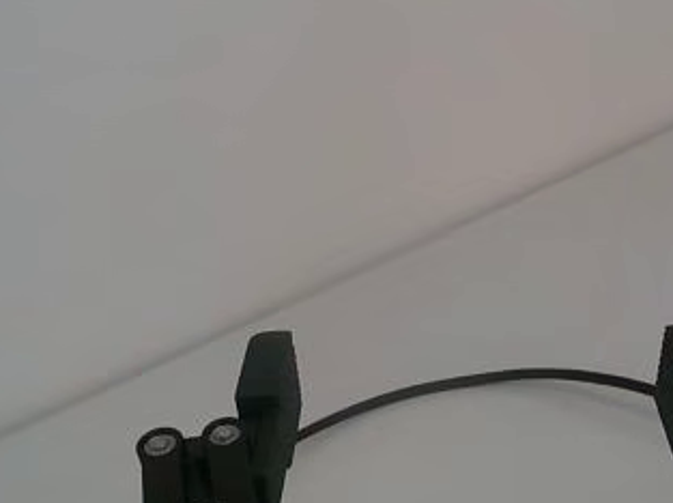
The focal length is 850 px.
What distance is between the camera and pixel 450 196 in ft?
1.680

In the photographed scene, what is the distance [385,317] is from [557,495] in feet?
0.548

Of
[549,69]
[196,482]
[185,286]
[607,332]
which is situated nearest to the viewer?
[196,482]

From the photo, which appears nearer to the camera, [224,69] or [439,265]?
[224,69]

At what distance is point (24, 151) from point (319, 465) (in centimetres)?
18.8

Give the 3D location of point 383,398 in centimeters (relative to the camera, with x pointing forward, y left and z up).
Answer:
(39.7, -2.3, -6.9)

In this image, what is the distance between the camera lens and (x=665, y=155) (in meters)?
0.540

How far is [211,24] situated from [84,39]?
57mm

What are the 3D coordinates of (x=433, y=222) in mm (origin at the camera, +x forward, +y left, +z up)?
(514, -60, 18)

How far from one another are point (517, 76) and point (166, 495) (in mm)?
409

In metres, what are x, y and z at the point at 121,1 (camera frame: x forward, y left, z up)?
(0.385, 0.092, 0.108)

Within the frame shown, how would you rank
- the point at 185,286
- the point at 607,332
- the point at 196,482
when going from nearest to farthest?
the point at 196,482 < the point at 607,332 < the point at 185,286

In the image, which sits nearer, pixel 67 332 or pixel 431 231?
pixel 67 332

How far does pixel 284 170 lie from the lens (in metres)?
0.449

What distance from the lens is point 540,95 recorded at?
512mm

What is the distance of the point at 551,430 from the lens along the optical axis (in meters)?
0.350

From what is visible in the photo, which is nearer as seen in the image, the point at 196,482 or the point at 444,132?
the point at 196,482

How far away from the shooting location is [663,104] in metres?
0.553

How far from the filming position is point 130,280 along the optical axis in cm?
43.4

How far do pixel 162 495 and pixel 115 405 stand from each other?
0.320 metres

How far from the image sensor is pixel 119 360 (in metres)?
0.449

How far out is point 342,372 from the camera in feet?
1.400

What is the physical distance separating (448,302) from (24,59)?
236mm
